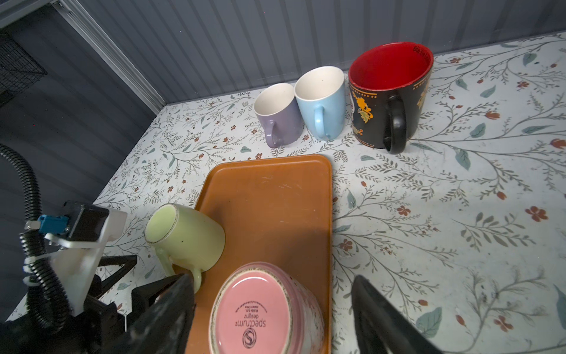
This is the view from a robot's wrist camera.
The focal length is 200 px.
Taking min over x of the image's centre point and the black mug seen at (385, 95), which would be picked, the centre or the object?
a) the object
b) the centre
b
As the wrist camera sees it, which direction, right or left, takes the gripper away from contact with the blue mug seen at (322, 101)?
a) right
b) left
b
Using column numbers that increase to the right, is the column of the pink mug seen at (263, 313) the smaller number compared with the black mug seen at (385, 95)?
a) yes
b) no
a
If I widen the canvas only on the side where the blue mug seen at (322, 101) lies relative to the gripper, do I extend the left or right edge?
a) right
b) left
a
